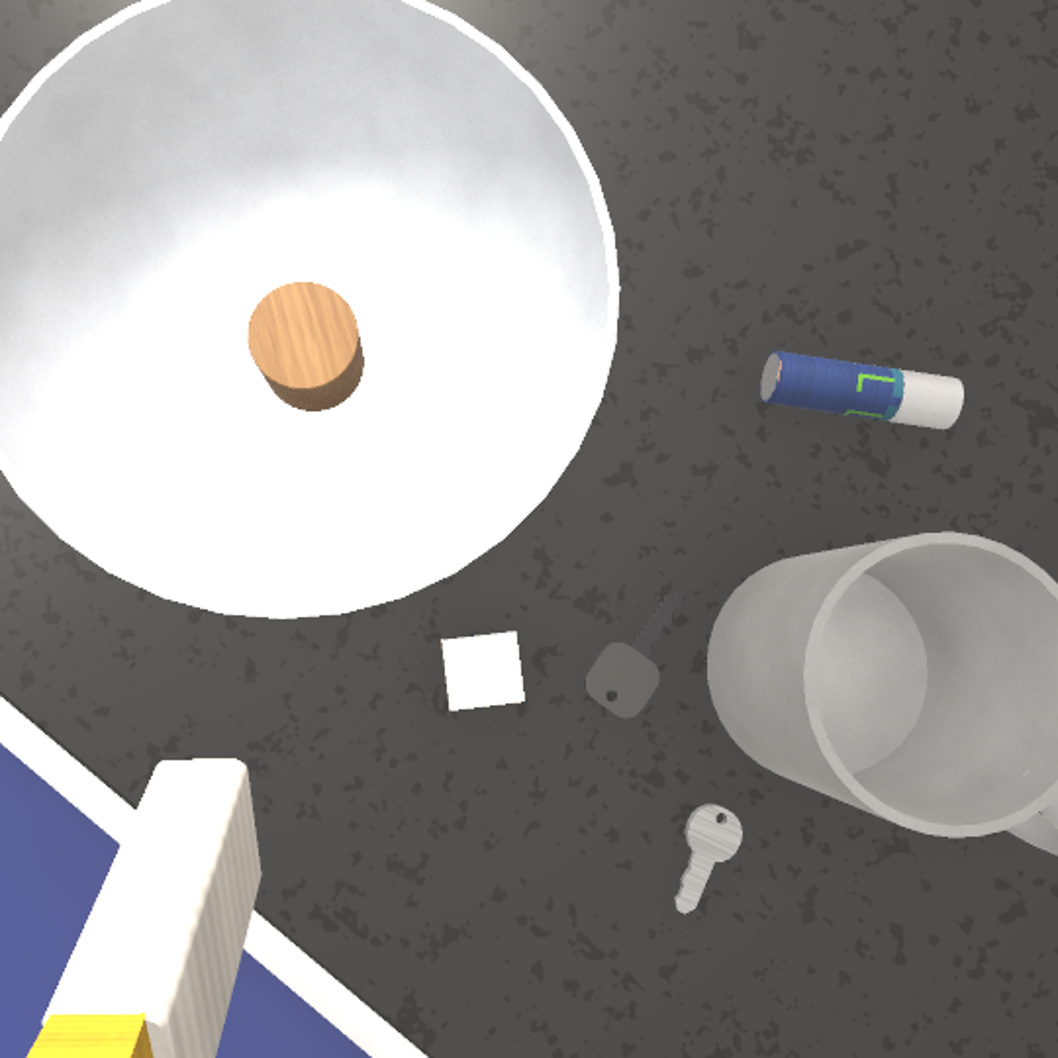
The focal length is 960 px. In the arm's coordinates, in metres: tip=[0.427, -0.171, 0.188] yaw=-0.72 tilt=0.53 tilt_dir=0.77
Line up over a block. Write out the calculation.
Block: at (482, 671)
Where the gripper would land: (505, 687)
Gap right in the image ~ -0.007 m
Gap up in the image ~ 0.005 m
Image right, in the arm's axes = (cos(yaw), sin(yaw)) = (cos(-0.72), sin(-0.72)) = (0.752, -0.659)
Image up, in the arm's axes = (-sin(yaw), cos(yaw)) = (0.659, 0.752)
Move = gap right * image right + gap up * image up = -0.007 * (0.752, -0.659) + 0.005 * (0.659, 0.752) = (-0.002, 0.008) m
Goal = tip + move = (0.427, -0.171) + (-0.002, 0.008) = (0.425, -0.163) m
Distance to move = sqrt((-0.002)**2 + 0.008**2) = 0.008 m
Lined up before moving (within 0.02 m)? 0.008 < 0.02, so yes
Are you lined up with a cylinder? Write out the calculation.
Cylinder: at (306, 345)
Where the gripper would land: (505, 687)
Gap right in the image ~ -0.063 m
Gap up in the image ~ 0.110 m
Image right, in the arm's axes = (cos(yaw), sin(yaw)) = (cos(-0.72), sin(-0.72)) = (0.752, -0.659)
Image up, in the arm's axes = (-sin(yaw), cos(yaw)) = (0.659, 0.752)
Move = gap right * image right + gap up * image up = -0.063 * (0.752, -0.659) + 0.110 * (0.659, 0.752) = (0.025, 0.124) m
Goal = tip + move = (0.427, -0.171) + (0.025, 0.124) = (0.452, -0.047) m
Distance to move = sqrt(0.025**2 + 0.124**2) = 0.126 m
Lined up (within 0.02 m)? 0.126 >= 0.02, so no
